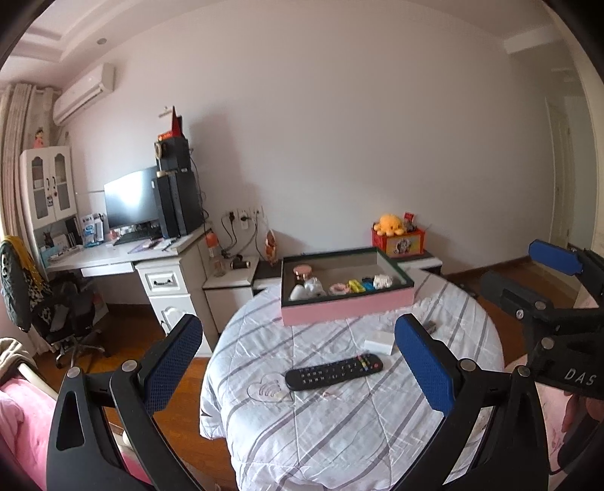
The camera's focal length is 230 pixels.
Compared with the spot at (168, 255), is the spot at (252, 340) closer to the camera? Yes
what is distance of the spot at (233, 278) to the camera 51.2in
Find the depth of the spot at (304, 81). 49.0in
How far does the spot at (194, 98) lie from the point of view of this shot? 49.1in
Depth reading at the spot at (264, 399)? 10.9in
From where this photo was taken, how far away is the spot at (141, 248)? 42.8in
